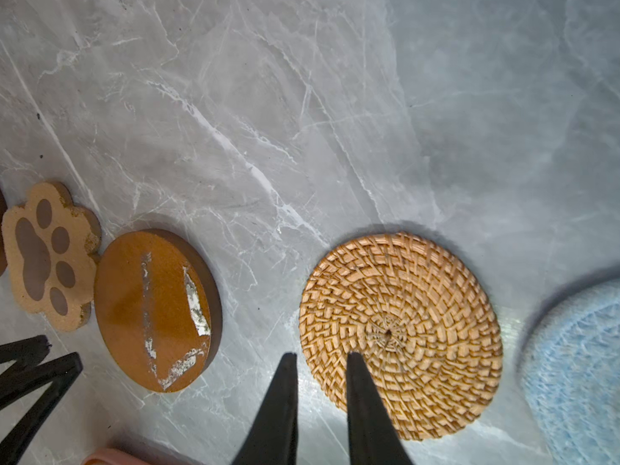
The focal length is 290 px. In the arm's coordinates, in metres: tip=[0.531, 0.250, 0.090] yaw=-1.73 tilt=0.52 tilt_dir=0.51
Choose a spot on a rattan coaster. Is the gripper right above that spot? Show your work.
Rattan coaster: pixel (400, 332)
Spot straight below the gripper: (363, 294)
Error right in the picture ≈ 0.020 m
Error up in the picture ≈ -0.018 m
Picture right, in the arm's axes = (cos(yaw), sin(yaw)) = (cos(-1.73), sin(-1.73)) = (-0.159, -0.987)
Picture up, in the arm's axes = (-sin(yaw), cos(yaw)) = (0.987, -0.159)
Move = error right × picture right + error up × picture up = 0.020 × (-0.159, -0.987) + (-0.018) × (0.987, -0.159) = (-0.021, -0.017) m
New position = tip + move = (0.531, 0.250) + (-0.021, -0.017) = (0.510, 0.233) m
Distance to move = √((-0.021)² + (-0.017)²) = 0.027 m
Lined up (within 0.02 m)? 0.027 ≥ 0.02, so no
